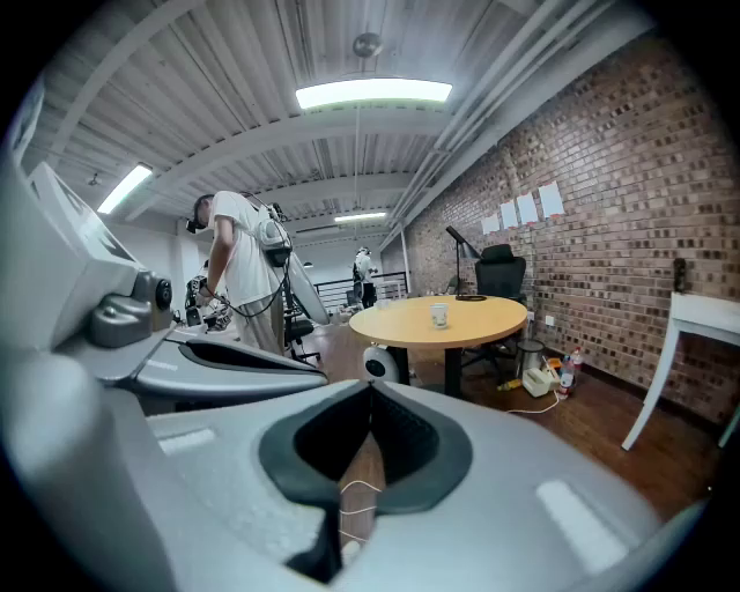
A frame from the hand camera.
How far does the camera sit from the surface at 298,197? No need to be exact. 3.0 m
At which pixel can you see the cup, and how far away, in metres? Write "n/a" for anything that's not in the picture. 438,315, 0.6 m
